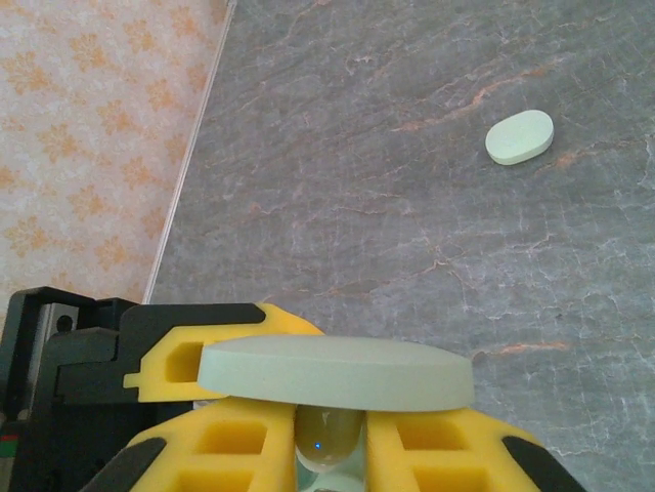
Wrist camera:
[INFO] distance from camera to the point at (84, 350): 11 centimeters
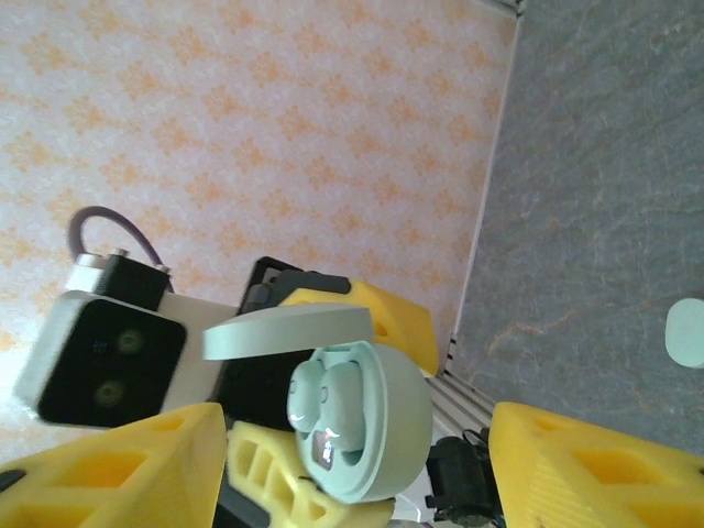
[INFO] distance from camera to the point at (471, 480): 48 centimeters
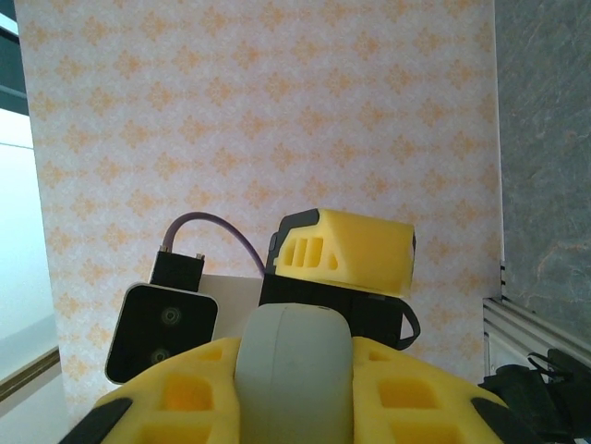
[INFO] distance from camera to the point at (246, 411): 7 centimeters
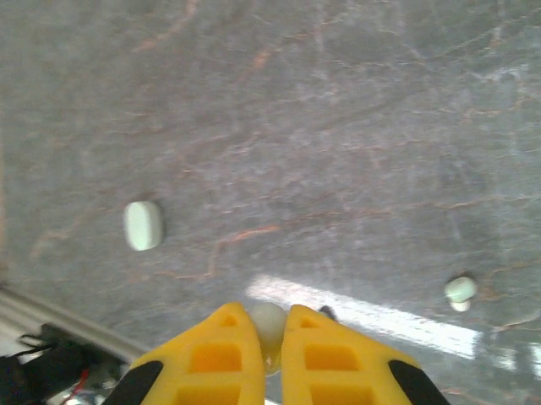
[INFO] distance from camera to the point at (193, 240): 39 centimeters
